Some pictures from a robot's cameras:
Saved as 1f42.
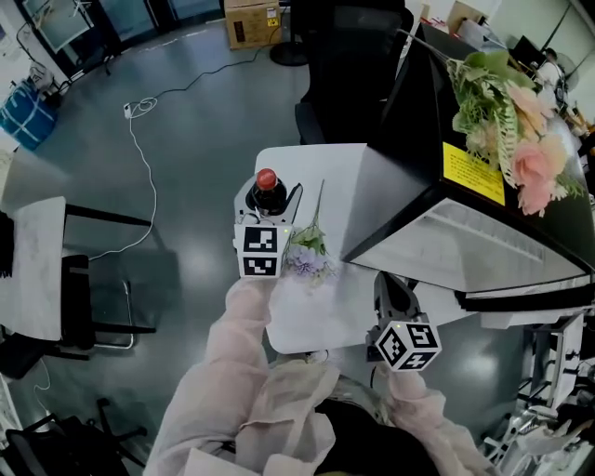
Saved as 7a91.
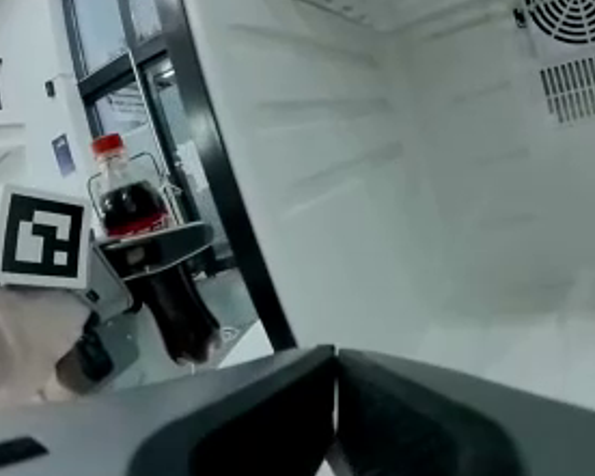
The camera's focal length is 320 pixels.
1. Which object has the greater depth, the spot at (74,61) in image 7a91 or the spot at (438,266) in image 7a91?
The spot at (74,61) in image 7a91.
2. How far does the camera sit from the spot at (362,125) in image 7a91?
21.8 cm.
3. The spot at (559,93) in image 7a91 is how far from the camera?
19.7 cm.
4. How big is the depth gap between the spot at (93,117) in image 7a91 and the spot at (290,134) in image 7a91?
336.6 cm.
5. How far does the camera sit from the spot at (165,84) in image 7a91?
326.6 cm.
